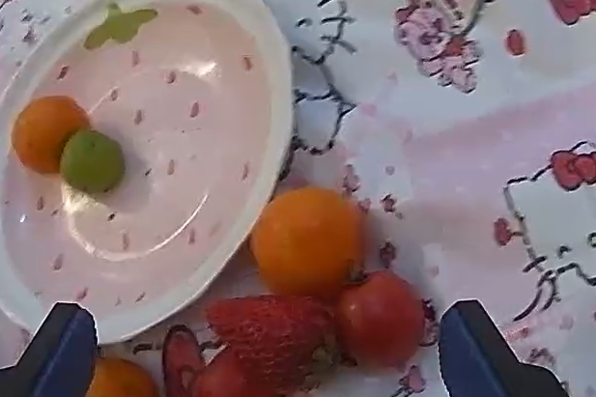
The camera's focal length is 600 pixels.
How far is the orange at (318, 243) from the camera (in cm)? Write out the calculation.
Physical span ≈ 4.0 cm
Opposite edges: (250, 243), (362, 243)
Span in the image = 362 - 250 = 112 px
Distance from the camera = focal length × physical span / span in the image = 600 × 4.0 / 112 = 21.4 cm
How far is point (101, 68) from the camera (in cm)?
33.7
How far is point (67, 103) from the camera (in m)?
0.301
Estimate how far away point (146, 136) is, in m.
0.308
